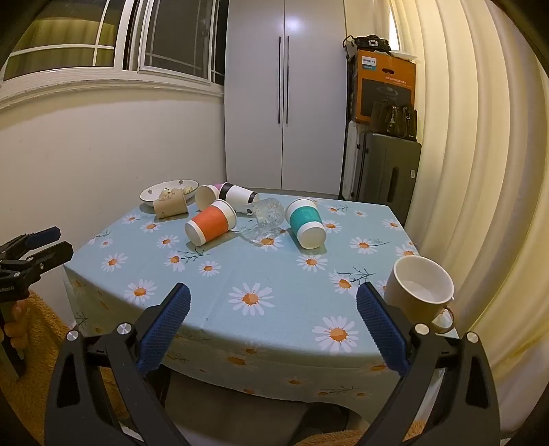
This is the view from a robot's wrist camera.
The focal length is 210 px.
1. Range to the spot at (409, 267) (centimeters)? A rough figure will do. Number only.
27
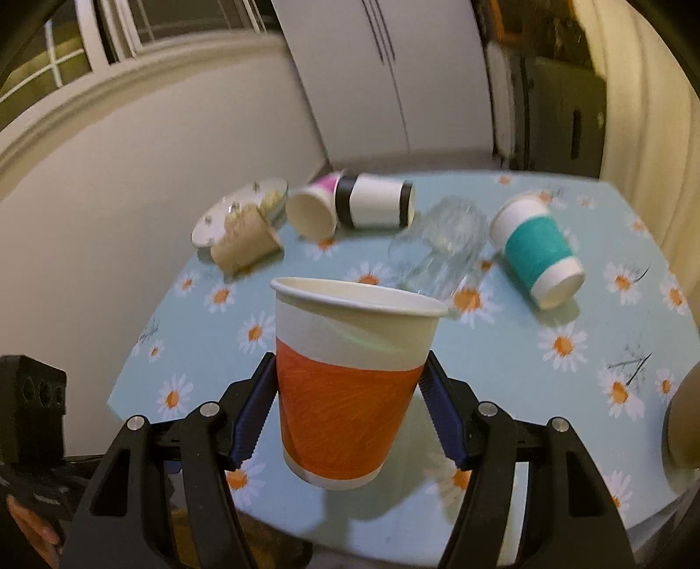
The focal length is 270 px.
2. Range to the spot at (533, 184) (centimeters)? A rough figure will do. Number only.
33
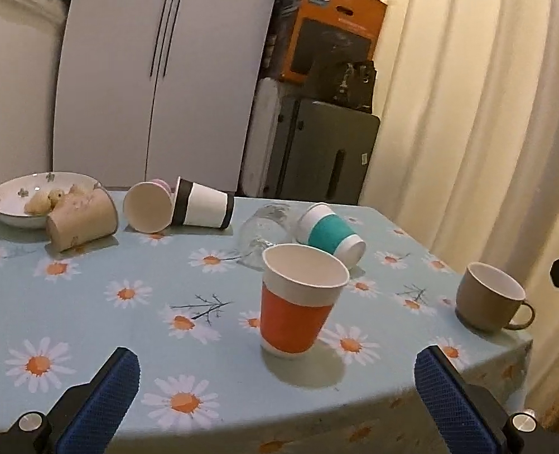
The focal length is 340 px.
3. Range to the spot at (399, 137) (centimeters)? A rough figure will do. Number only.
139
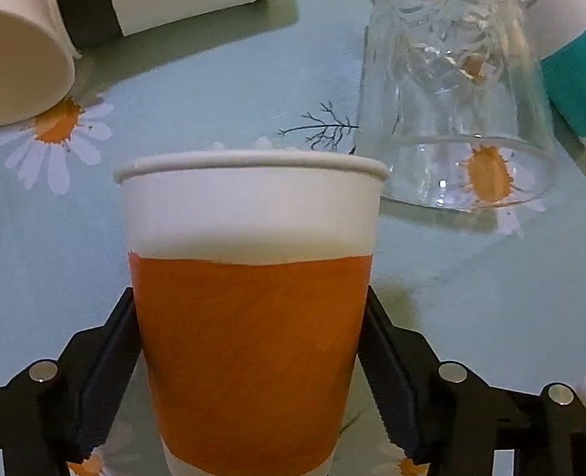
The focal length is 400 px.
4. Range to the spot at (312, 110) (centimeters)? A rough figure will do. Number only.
16
